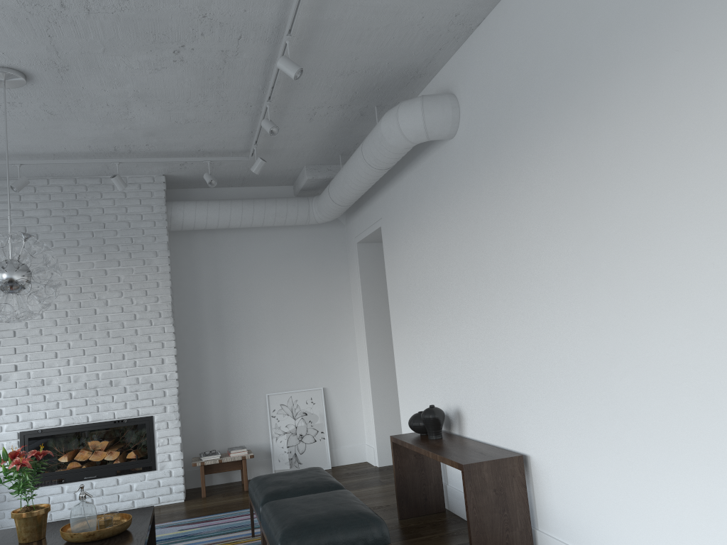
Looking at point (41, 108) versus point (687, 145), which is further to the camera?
point (41, 108)

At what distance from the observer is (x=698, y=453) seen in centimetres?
242

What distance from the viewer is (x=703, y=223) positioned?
232 centimetres

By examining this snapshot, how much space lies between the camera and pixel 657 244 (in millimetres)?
2557

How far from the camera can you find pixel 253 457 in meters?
6.28

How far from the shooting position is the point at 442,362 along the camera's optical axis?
482 centimetres

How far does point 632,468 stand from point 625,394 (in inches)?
12.8

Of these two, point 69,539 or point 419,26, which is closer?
point 69,539

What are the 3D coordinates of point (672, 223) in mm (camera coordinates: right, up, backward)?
(1212, 191, -2468)

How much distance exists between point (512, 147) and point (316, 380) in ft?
13.8

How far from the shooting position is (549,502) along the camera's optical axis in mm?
3472

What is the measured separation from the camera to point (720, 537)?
2.34 m

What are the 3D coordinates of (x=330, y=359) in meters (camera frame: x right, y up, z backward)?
(-0.38, -0.99, -7.17)

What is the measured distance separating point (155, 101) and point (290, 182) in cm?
272

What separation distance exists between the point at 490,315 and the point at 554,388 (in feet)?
2.52

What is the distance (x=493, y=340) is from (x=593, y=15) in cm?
197

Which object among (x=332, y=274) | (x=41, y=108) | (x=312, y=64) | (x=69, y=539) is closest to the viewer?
(x=69, y=539)

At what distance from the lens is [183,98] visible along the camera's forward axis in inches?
179

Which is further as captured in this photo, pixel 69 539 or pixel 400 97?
pixel 400 97

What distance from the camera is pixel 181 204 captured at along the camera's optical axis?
6520 mm

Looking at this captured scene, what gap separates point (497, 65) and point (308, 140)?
95.8 inches

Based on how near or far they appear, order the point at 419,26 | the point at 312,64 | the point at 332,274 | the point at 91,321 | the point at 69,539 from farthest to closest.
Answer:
the point at 332,274 → the point at 91,321 → the point at 312,64 → the point at 419,26 → the point at 69,539

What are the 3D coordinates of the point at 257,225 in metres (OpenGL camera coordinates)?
(-1.14, 0.51, -6.77)
